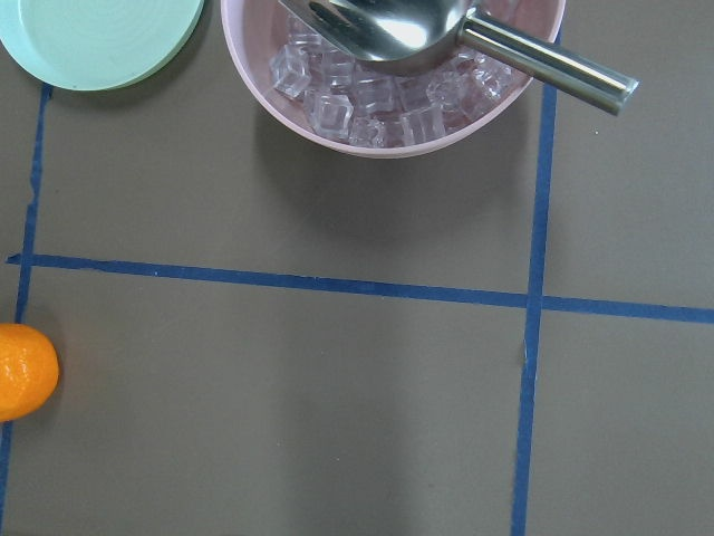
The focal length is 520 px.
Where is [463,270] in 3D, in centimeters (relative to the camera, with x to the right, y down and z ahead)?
(7.7, 0.3, 38.0)

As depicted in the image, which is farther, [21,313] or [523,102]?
[21,313]

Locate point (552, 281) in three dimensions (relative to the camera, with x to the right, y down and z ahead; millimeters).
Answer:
(140, 11, 372)

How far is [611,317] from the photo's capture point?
366 millimetres

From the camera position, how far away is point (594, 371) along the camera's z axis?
0.366 meters

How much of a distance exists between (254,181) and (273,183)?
0.015 meters

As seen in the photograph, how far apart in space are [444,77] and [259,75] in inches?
4.66

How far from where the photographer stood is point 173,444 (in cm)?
39.9

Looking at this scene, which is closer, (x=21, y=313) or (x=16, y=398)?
(x=16, y=398)

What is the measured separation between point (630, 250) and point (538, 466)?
167 mm

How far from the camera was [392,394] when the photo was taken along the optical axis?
381mm

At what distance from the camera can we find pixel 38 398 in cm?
38.6

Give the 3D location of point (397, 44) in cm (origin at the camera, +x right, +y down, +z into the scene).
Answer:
(2.2, -12.3, 28.6)

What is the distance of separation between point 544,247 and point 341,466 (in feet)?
0.719

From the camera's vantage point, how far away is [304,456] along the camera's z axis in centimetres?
38.6

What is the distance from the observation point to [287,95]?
34.2 cm

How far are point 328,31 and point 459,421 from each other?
0.902 feet

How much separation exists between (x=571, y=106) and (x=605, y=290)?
0.136 metres

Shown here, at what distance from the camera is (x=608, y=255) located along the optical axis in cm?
36.8

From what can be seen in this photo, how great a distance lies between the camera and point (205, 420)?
1.301ft
